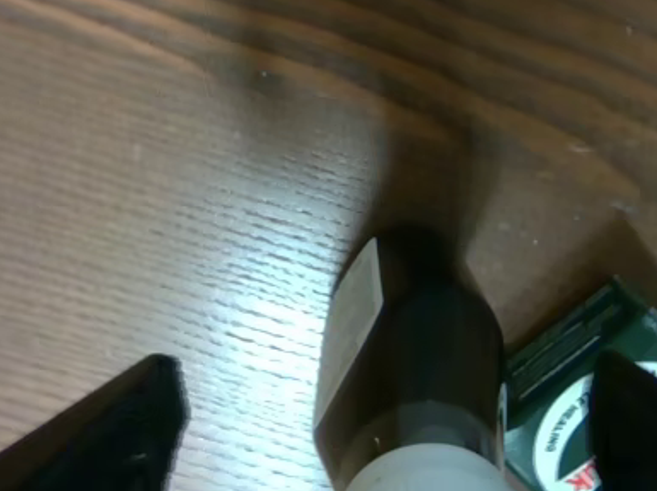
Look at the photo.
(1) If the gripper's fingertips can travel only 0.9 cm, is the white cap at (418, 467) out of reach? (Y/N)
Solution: Y
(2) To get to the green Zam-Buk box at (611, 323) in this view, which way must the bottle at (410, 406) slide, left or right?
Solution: right
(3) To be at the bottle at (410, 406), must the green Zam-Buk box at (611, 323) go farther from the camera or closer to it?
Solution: closer
